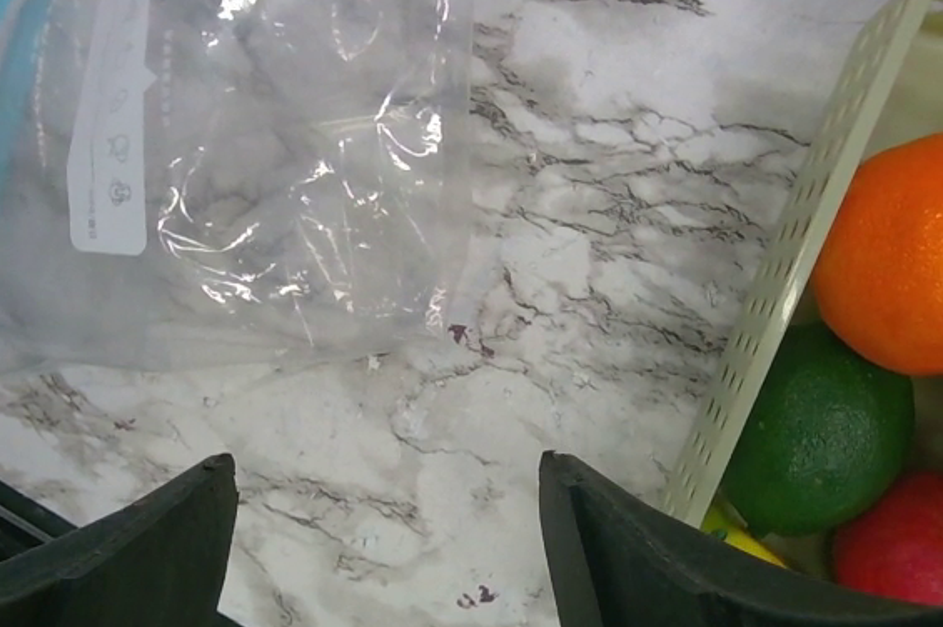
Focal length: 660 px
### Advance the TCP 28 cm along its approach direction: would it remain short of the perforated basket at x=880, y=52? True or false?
False

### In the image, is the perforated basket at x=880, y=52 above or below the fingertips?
Above

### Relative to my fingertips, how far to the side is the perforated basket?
Right 15 cm

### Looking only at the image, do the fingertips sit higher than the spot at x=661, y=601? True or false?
True

